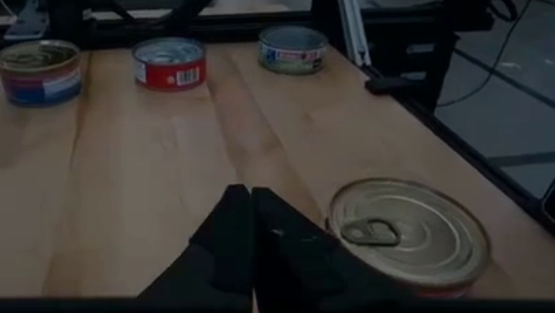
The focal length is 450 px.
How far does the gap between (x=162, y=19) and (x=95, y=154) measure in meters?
0.29

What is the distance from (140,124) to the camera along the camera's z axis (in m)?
0.41

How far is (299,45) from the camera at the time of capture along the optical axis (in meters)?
0.53

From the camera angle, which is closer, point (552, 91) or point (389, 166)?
point (389, 166)

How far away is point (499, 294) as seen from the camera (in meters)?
0.29

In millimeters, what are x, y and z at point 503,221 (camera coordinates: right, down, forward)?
(160, 46, 343)

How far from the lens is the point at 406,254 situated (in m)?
0.25

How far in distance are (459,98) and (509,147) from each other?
0.45m

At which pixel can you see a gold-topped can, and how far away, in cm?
(409, 232), 26.1 cm

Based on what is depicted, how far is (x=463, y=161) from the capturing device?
406mm

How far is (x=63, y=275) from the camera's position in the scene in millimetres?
257

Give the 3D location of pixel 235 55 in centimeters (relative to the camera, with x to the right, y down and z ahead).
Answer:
(-5.7, -13.3, 57.8)

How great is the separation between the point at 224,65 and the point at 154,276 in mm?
339

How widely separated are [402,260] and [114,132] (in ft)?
0.90

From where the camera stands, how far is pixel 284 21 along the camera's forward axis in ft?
2.16

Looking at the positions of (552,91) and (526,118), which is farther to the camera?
(552,91)

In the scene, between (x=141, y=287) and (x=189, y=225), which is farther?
(x=189, y=225)

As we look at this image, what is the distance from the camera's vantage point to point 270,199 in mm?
98
